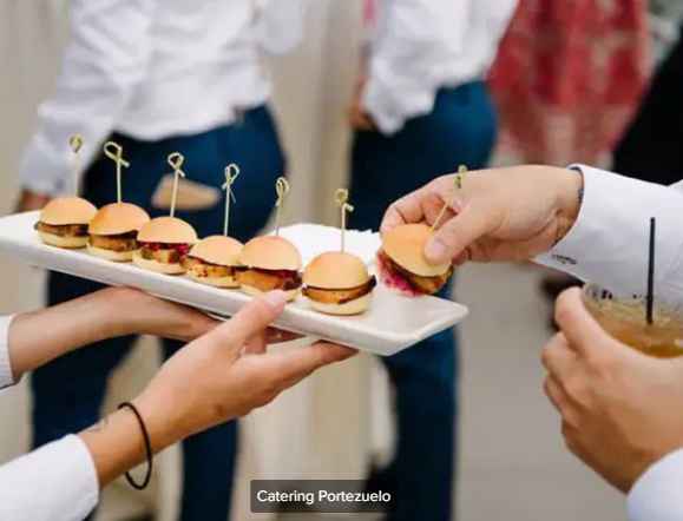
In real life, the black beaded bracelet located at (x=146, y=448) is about 0.06 m long.
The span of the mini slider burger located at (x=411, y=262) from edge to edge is 0.05 m.
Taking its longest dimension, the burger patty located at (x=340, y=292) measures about 0.05 m.
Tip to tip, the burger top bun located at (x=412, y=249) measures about 0.05 m.
